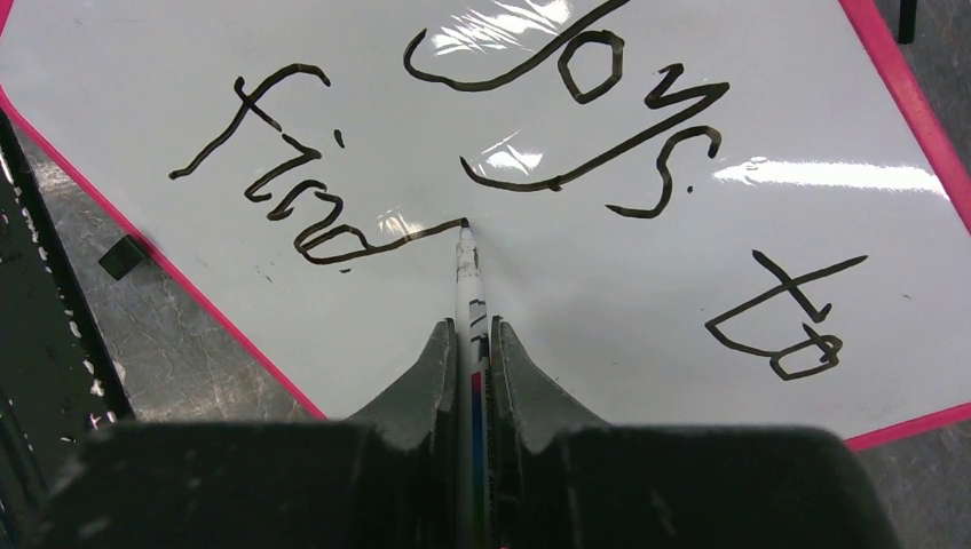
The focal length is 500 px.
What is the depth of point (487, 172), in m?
0.179
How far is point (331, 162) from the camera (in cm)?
19.4
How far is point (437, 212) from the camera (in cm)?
19.1
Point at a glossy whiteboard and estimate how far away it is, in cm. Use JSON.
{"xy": [665, 145], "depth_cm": 15.9}
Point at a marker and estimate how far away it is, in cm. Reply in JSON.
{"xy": [470, 286], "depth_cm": 15.6}
